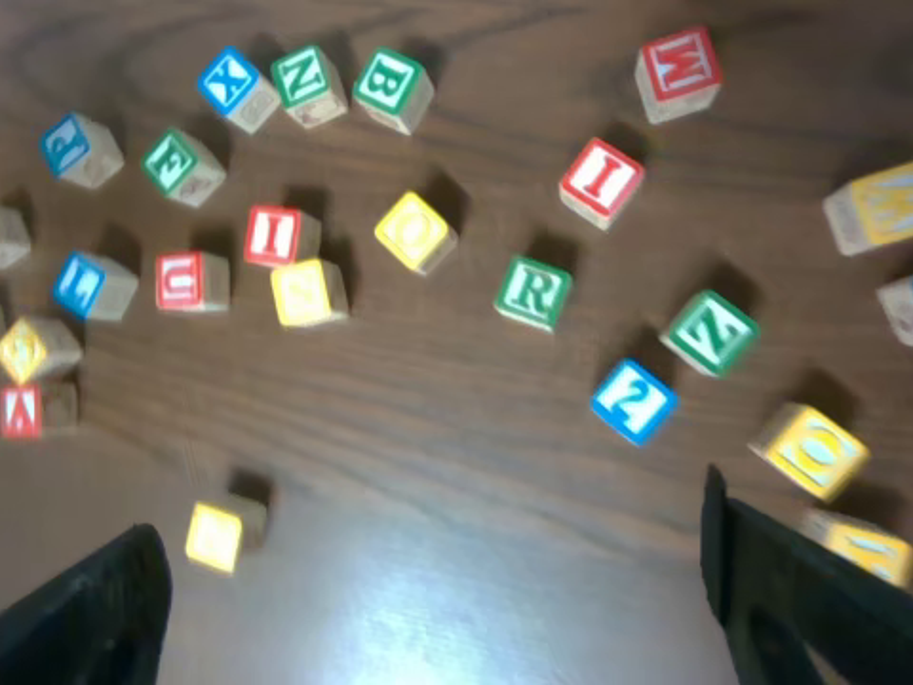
How far off is the yellow block near (896, 198) from the hand's fingertips? Measure in millimeters. Answer in JSON.
Answer: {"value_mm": 284}
